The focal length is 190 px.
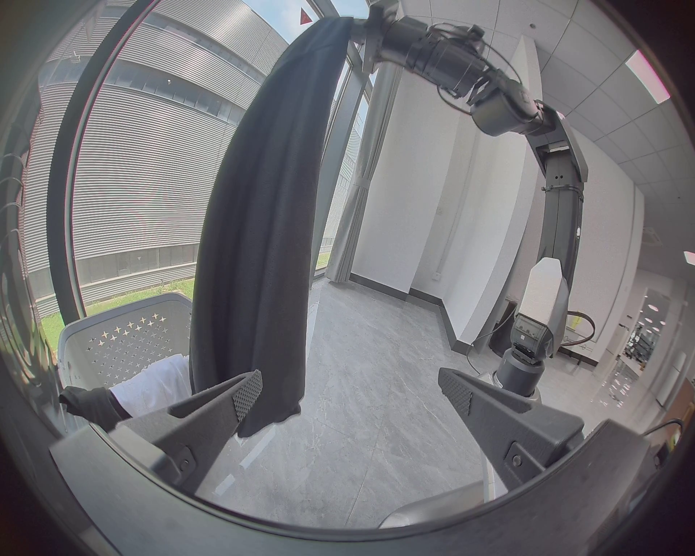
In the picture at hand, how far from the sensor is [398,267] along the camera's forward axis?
1.71 m

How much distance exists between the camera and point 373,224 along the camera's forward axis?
1.71 meters

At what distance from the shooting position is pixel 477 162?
149.1 centimetres

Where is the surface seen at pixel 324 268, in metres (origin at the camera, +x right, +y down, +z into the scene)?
(-0.190, -0.086, 1.660)

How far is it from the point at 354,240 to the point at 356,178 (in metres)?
0.52

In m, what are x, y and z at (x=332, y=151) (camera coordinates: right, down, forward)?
(-0.096, -0.887, 1.172)

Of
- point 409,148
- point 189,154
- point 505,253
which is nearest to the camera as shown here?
point 189,154

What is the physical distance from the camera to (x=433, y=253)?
1809 mm

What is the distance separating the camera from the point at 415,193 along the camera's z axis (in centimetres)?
156.6

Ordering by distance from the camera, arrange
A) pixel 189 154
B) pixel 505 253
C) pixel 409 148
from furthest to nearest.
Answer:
pixel 409 148
pixel 505 253
pixel 189 154

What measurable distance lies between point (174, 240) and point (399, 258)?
161.8cm

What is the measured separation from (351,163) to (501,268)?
141.8 centimetres

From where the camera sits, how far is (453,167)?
1.60 m

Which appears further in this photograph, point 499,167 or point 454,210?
point 454,210

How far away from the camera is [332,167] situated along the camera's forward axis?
120.7 cm

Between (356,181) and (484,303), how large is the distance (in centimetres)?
133.1

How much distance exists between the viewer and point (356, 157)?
4.836ft

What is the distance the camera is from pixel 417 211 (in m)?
1.58

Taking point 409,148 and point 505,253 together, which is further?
point 409,148

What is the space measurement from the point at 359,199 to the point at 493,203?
113.1 centimetres

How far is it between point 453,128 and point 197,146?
202.0 centimetres

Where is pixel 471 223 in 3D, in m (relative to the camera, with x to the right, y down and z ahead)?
(1.225, -0.534, 1.597)

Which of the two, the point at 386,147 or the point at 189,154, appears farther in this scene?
the point at 386,147
